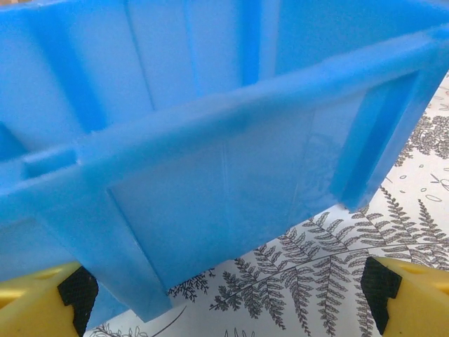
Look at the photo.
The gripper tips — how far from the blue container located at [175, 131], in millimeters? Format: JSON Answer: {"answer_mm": 54}
